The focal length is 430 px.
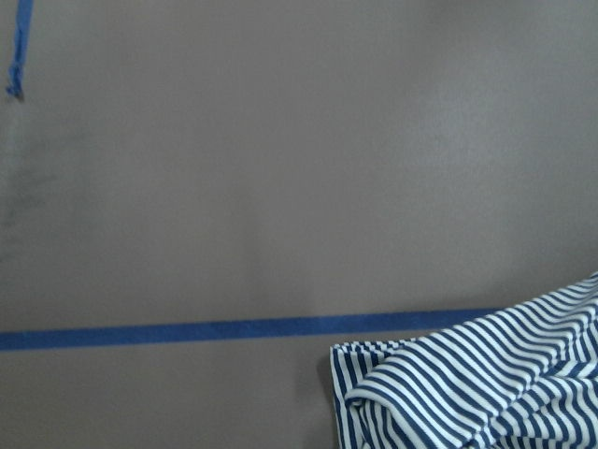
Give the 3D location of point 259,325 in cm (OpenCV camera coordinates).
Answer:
(-2.2, 5.3, 23.4)

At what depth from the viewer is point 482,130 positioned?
0.887 ft

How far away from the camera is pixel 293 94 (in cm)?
27.4

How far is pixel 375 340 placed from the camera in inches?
9.19

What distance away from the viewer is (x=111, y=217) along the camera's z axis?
249 millimetres

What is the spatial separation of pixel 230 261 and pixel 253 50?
14.0 centimetres

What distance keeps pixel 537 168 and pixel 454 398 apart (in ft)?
0.492

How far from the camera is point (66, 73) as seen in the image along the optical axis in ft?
0.896

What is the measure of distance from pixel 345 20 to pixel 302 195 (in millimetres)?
128

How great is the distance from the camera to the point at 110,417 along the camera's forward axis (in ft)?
0.719

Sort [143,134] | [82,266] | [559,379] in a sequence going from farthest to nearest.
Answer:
[143,134]
[82,266]
[559,379]

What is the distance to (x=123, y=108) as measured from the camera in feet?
0.878

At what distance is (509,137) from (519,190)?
0.035 m

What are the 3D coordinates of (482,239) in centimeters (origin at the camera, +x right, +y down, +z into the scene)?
(10.6, 0.7, 25.1)

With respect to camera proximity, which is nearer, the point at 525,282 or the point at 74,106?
the point at 525,282

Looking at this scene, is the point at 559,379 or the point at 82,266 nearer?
the point at 559,379

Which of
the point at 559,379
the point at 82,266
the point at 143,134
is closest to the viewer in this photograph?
the point at 559,379

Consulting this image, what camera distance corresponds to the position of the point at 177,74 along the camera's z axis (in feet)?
0.903

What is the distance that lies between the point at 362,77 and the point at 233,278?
0.151 m

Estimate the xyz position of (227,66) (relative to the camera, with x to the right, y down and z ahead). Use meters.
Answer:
(-0.046, -0.102, 0.278)

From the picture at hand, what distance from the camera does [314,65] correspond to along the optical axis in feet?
0.918

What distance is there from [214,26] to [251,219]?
13.5 cm
